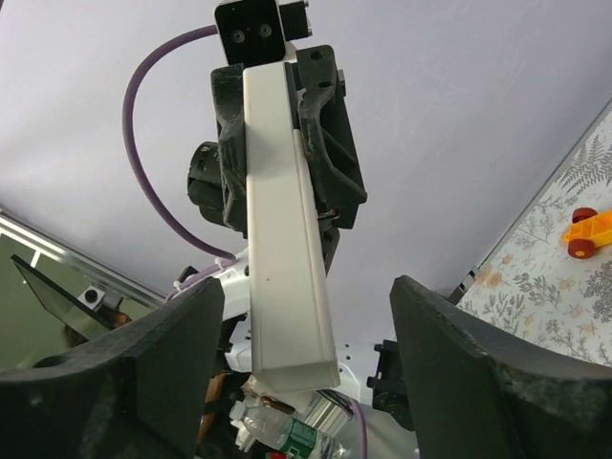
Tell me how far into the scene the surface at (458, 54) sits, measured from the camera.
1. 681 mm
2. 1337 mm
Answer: 1
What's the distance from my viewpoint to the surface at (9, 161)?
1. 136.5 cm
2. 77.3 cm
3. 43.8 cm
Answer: 2
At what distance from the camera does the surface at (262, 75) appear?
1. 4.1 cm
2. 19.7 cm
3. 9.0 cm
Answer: 2
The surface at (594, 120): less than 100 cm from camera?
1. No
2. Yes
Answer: 2
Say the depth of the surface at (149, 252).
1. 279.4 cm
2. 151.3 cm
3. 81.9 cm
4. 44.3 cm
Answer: 3
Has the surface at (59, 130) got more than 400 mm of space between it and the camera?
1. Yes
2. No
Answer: 1
